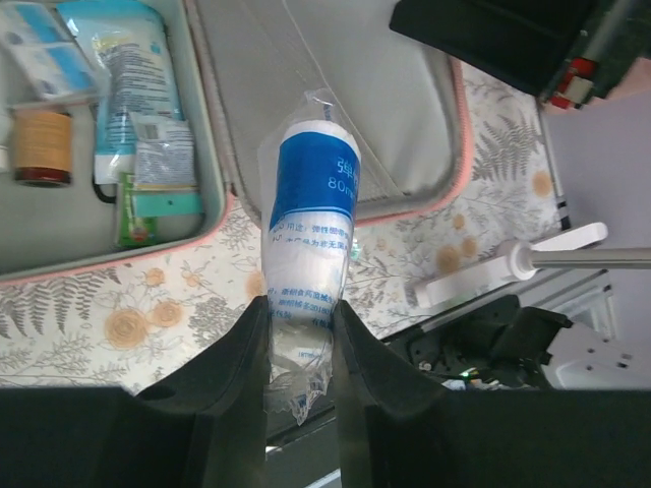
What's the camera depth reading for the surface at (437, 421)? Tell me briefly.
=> Roughly 37mm from the viewpoint.
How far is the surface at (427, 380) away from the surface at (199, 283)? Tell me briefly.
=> About 409mm apart.
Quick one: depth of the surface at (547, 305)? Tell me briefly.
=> Looks like 679mm.
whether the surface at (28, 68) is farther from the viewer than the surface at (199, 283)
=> No.
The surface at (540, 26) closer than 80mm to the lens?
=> No.
